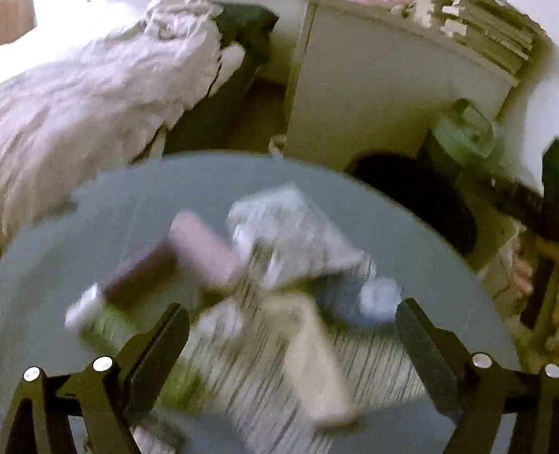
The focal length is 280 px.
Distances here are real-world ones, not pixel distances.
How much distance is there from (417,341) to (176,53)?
100.0cm

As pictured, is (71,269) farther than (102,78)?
No

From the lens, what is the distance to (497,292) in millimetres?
541

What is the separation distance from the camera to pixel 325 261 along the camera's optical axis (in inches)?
9.04

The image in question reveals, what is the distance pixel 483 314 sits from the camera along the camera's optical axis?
0.237 meters

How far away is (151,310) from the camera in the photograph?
0.647ft

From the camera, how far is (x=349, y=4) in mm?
446

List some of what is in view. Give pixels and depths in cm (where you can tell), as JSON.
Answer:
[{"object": "pale cabinet", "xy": [382, 83], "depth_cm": 57.9}, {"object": "round grey-blue tabletop", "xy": [46, 244]}, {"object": "green scrap", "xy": [108, 324], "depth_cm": 16.1}, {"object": "black bin", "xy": [419, 193], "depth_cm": 54.2}, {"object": "crumpled pale wrapper", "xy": [294, 235], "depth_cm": 22.7}, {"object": "white ruffled cover", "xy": [60, 106]}]

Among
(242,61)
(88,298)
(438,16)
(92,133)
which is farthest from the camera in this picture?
(242,61)

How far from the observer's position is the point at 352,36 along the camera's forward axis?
1.659 feet

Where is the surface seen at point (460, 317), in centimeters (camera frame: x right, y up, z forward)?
(18.2, -9.2, 23.3)

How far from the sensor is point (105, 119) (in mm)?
442

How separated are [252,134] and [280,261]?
47.62 inches

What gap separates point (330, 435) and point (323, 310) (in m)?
0.100

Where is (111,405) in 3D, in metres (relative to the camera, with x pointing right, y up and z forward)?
(-0.046, -0.047, 0.054)

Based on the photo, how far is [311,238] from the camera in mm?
239

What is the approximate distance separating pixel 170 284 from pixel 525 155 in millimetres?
798

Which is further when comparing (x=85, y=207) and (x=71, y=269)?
(x=85, y=207)
